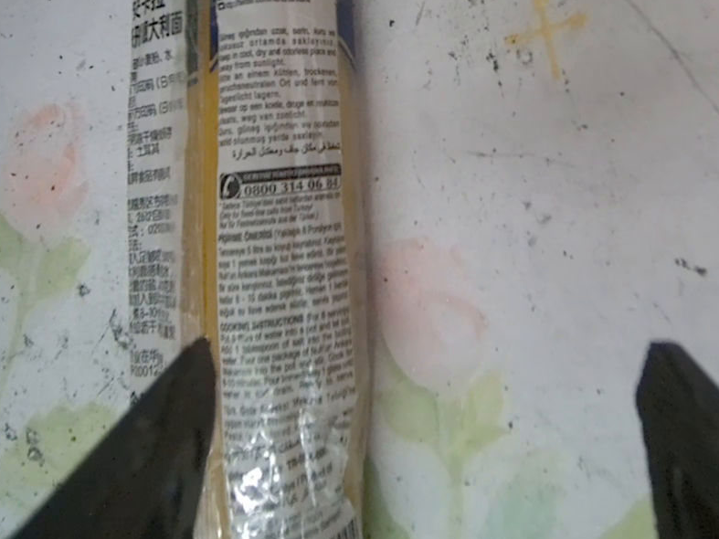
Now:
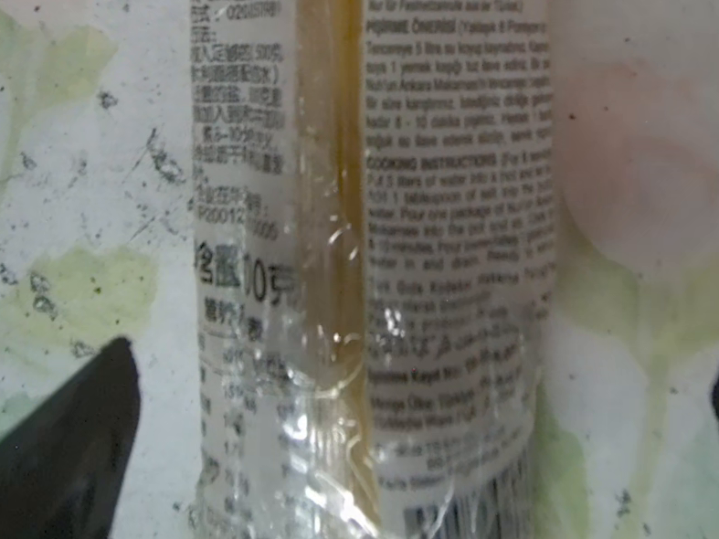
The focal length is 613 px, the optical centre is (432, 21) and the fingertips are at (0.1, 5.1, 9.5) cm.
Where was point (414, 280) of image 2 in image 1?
[250, 405]
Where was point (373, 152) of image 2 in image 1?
[223, 319]
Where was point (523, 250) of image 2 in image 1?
[325, 380]
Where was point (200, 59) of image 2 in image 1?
[132, 262]
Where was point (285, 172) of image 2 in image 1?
[175, 337]
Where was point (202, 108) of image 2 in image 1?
[133, 295]
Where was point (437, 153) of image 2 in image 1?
[262, 317]
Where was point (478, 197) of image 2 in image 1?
[290, 345]
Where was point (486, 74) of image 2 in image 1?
[294, 262]
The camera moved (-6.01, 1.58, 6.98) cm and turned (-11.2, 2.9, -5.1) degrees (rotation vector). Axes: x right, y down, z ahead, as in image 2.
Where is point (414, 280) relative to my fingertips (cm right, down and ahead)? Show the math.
In image 1: (250, 405)
Lens distortion: small
Without the rotation = (250, 405) rotated by (11.2, -2.9, 5.1) degrees = (208, 243)
Disparity in x = 208 − 414 = -206 px
Pixels from centre = 208 − 432 = -224 px
Depth = (focal length × move right − pixels from centre × move ahead) / disparity = (613 × (-6.01) − (-224) × 6.98) / (-206) = (-3684.13 − (-1563.52)) / (-206) = -2120.61 / (-206) = 10.3 cm
Right of the camera ≈ -0.3 cm
Down from the camera ≈ 4.0 cm
Offset = (right, down, depth) − fingertips = (-0.3, 4.0, 10.3) − (0.1, 5.1, 9.5) = (-0.4, -1.1, 0.8) cm
Between the fingers? maybe
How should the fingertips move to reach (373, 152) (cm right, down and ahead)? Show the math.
In image 1: (223, 319)
Lens distortion: small
Without the rotation = (223, 319) rotated by (11.2, -2.9, 5.1) degrees = (184, 167)
Disparity in x = 184 − 373 = -189 px
Pixels from centre = 184 − 432 = -248 px
Depth = (focal length × move right − pixels from centre × move ahead) / disparity = (613 × (-6.01) − (-248) × 6.98) / (-189) = (-3684.13 − (-1731.04)) / (-189) = -1953.09 / (-189) = 10.3 cm
Right of the camera ≈ -1.0 cm
Down from the camera ≈ 2.0 cm
Offset = (right, down, depth) − fingertips = (-1.0, 2.0, 10.3) − (0.1, 5.1, 9.5) = (-1.1, -3.1, 0.8) cm
Between the fingers? no
